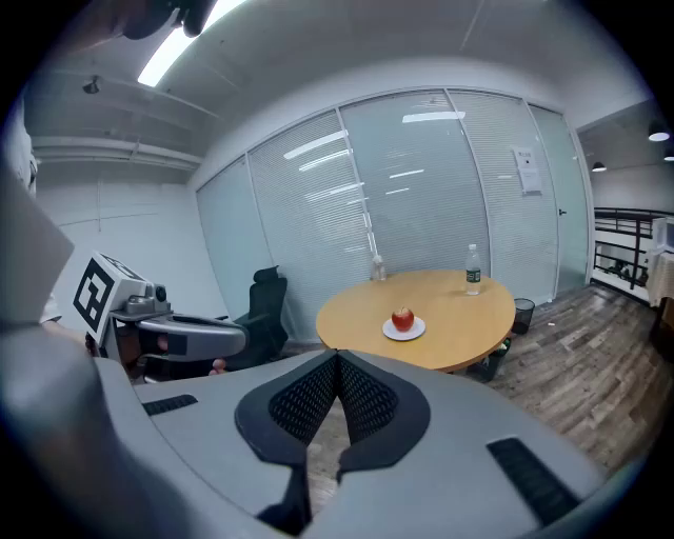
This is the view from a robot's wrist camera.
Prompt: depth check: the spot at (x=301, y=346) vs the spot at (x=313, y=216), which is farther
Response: the spot at (x=301, y=346)

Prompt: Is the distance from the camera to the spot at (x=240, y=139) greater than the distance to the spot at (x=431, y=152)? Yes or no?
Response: yes

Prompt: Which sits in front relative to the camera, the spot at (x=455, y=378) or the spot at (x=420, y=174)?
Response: the spot at (x=455, y=378)

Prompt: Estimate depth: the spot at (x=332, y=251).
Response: 142cm

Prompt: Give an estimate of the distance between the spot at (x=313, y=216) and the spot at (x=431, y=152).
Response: 117cm

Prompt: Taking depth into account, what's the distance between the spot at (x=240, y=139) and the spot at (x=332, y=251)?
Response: 174cm

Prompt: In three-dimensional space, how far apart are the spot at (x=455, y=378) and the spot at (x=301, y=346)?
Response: 201cm

